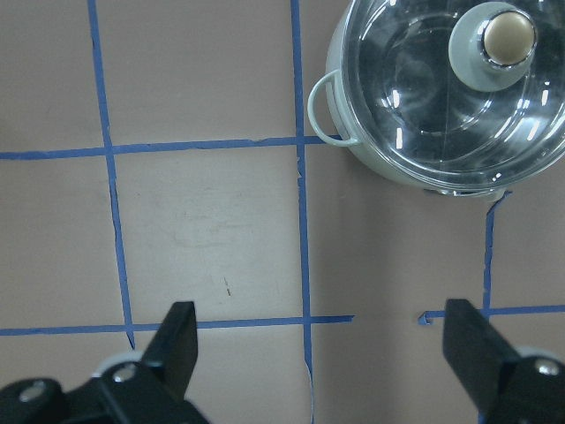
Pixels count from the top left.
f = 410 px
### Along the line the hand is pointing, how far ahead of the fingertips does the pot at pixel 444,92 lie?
Approx. 33.2 centimeters.

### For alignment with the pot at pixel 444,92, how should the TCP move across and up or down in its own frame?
Right 15.3 centimeters; up 10.5 centimeters.

